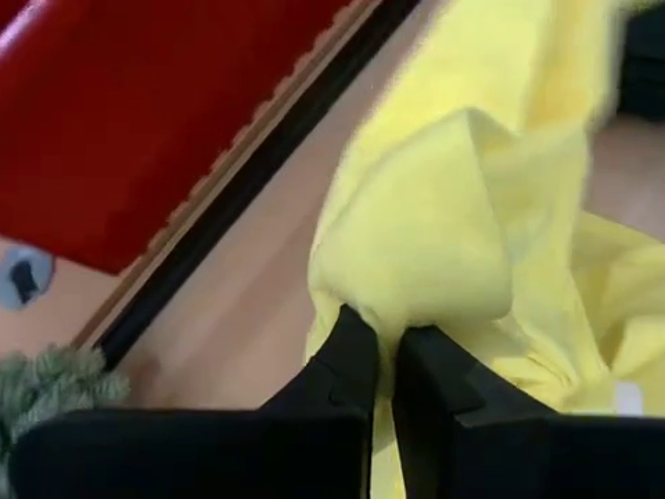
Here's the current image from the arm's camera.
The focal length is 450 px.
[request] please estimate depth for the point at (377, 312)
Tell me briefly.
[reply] About 9.9 centimetres from the camera.
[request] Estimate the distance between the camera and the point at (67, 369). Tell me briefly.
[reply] Depth: 29.7 centimetres.
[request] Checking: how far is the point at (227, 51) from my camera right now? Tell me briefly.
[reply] 35.9 centimetres.
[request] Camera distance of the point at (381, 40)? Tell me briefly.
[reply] Around 44.4 centimetres.
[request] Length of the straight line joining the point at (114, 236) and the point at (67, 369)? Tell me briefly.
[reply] 12.4 centimetres
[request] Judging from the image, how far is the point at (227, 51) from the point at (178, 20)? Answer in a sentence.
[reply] That's roughly 5.7 centimetres.
